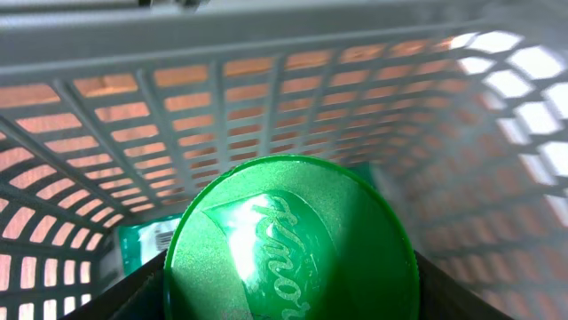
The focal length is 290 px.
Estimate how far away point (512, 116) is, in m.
0.227
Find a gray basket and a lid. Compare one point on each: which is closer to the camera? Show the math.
Gray basket: at (154, 93), depth: about 15.7 cm
Lid: at (290, 249), depth: about 7.5 cm
Comparison: 7.5 < 15.7
Closer: lid
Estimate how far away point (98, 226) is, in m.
0.269
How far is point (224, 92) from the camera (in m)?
0.174
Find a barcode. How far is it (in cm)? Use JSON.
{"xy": [162, 236], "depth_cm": 30.3}
